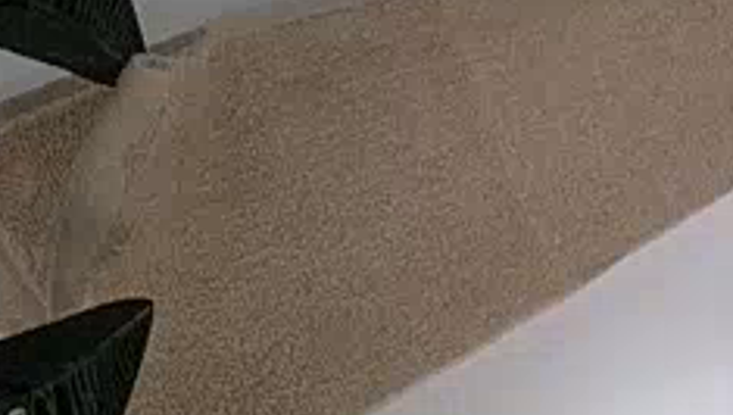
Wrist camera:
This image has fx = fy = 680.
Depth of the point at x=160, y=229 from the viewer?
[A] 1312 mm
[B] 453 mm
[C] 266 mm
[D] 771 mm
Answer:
[C]
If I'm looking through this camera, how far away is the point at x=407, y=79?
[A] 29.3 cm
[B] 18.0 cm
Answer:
[A]
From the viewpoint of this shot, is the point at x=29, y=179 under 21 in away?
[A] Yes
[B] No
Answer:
[A]
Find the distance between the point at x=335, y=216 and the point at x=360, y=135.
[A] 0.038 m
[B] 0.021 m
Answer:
[A]
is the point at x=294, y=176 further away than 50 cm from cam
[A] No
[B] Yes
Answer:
[A]
